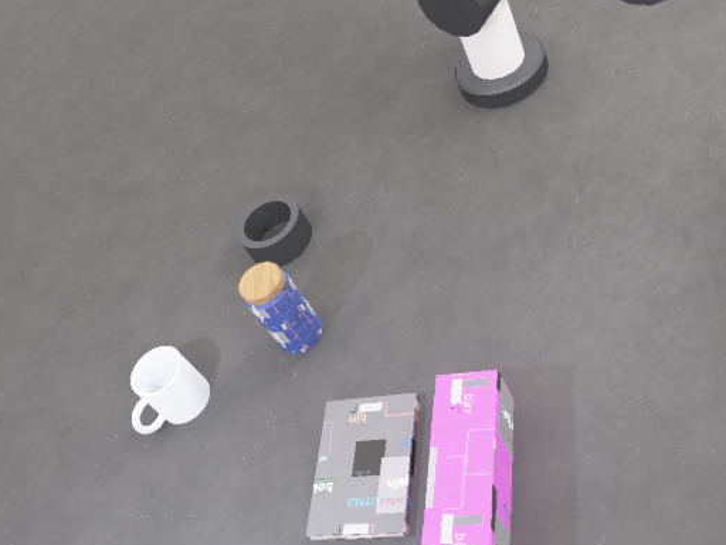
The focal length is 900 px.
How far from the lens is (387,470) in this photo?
103.3 cm

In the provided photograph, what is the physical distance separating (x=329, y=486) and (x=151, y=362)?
1.056 feet

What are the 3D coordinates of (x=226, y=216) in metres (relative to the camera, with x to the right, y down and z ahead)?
(-0.217, -0.089, 1.437)

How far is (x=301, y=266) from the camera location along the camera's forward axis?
1.305 meters

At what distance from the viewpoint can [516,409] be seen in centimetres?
103.2

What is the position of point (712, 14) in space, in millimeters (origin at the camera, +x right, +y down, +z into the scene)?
(500, -368, 1293)

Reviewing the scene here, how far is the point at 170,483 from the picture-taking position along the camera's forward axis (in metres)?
1.159

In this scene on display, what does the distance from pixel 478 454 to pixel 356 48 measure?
2.859ft

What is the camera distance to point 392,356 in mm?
1145

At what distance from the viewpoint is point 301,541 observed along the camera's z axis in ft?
3.401

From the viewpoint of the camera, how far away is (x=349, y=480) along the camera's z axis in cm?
104.5

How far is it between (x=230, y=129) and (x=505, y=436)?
2.706 ft

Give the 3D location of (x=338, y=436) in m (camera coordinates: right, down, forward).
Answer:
(-0.030, 0.197, 1.087)

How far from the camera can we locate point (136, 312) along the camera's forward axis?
138.0cm

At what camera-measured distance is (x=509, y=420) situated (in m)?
1.009
